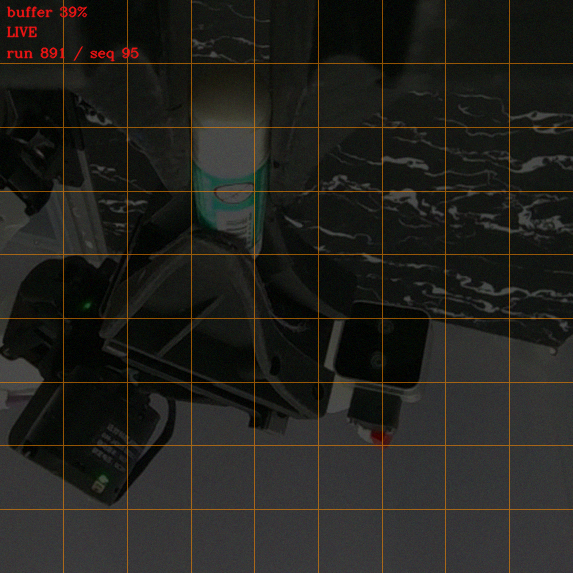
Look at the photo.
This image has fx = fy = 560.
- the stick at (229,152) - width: 0.016 m
